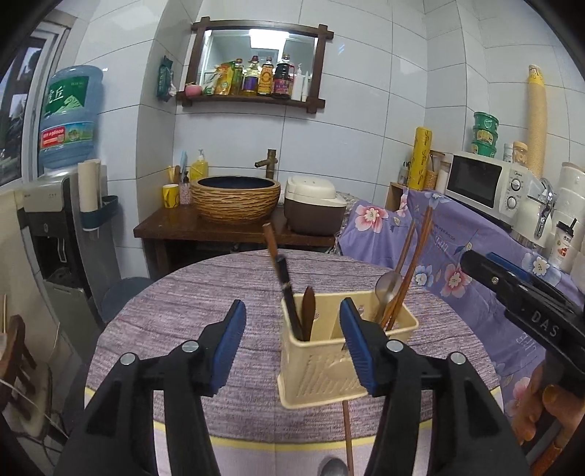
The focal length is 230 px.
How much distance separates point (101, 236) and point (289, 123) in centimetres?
104.5

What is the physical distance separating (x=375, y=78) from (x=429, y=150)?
1.735 feet

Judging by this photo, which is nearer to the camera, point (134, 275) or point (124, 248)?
point (124, 248)

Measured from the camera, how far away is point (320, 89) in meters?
0.99

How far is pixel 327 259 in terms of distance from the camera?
2.133ft

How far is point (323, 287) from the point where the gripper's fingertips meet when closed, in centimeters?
40.3

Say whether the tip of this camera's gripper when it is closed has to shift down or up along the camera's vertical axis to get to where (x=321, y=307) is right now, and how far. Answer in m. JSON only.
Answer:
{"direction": "down", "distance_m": 0.035}

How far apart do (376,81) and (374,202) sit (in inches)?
29.95

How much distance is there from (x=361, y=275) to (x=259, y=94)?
94.0 centimetres

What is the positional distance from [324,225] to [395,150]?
2.681ft

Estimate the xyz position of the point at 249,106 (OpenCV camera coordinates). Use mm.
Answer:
(-227, -719, 983)

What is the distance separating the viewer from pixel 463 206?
75.5 centimetres

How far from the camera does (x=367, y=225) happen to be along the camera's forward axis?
32.84 inches

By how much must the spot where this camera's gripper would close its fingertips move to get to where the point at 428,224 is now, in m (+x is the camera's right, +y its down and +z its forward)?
(0.154, -0.059, 0.089)

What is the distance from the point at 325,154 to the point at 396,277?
105.8 cm

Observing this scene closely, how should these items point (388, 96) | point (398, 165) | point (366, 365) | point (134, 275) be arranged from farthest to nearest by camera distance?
point (398, 165), point (388, 96), point (134, 275), point (366, 365)

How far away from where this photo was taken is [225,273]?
0.52 meters

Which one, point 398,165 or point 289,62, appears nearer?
point 289,62

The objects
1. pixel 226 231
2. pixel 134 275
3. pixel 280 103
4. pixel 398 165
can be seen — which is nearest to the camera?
pixel 226 231

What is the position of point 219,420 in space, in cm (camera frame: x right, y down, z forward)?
(-9.4, 22.4, 21.1)

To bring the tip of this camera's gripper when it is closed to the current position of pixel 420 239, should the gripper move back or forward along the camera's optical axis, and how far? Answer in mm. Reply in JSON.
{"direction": "forward", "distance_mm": 99}

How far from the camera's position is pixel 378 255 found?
83.0cm

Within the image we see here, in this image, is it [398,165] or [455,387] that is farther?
[398,165]

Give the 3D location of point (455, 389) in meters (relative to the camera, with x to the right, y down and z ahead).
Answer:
(0.052, 0.046, 0.046)

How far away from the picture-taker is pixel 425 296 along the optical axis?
50.3 cm

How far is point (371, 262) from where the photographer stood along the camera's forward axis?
824 mm

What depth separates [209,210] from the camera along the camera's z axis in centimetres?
78.7
